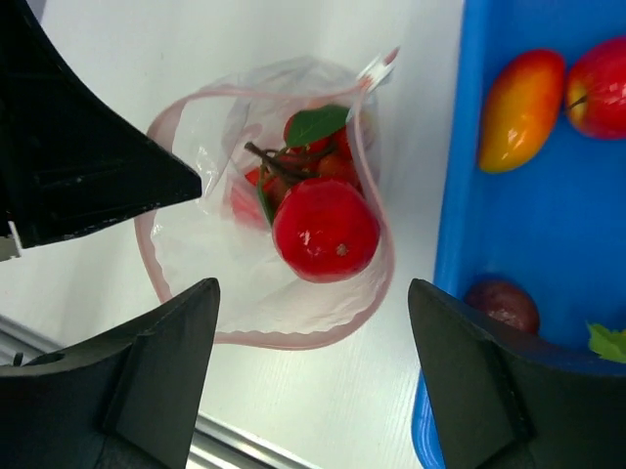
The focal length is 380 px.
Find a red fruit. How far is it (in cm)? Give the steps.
Location: (325, 230)
Edges: (288, 194), (363, 269)
Size in pixels = √((363 − 288)² + (269 − 194)²) = 106 px
Real size ≈ 7.2 cm
Depth = focal length × real size ÷ size in pixels = 380 × 7.2 ÷ 106 = 25.8 cm
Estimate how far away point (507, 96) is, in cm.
33.1
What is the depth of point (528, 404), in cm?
6.5
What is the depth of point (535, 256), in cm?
35.7
